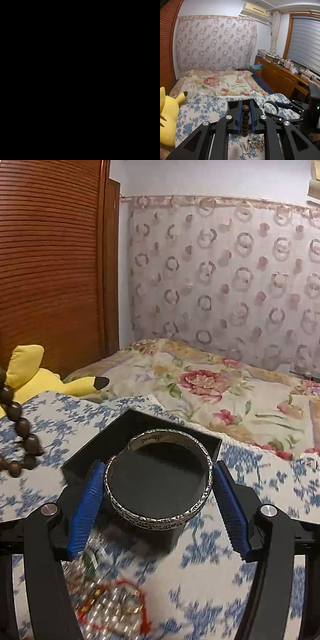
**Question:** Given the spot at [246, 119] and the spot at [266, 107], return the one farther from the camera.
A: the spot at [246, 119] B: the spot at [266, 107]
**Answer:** B

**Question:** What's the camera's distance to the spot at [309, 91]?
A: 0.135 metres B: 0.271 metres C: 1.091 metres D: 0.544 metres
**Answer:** A

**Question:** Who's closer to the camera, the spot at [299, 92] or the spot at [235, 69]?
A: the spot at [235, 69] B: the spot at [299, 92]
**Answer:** B

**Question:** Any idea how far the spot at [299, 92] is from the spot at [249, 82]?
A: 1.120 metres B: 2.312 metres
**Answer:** A

